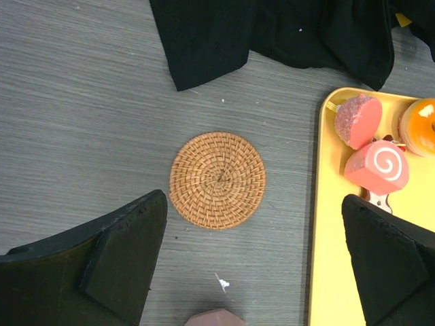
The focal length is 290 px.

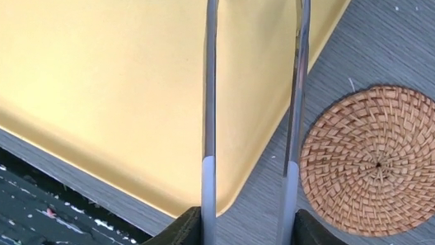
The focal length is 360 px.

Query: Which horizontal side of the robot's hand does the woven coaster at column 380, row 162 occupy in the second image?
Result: right
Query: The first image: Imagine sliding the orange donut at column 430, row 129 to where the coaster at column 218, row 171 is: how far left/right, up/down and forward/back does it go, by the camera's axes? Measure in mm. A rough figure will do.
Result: 231 mm to the left, 46 mm down, 28 mm back
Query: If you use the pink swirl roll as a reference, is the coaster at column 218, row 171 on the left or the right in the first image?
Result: left
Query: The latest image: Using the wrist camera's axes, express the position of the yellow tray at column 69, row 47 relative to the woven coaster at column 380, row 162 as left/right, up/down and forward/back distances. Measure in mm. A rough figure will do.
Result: 206 mm to the left, 76 mm up, 7 mm back
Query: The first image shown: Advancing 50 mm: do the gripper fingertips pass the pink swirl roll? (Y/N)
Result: N
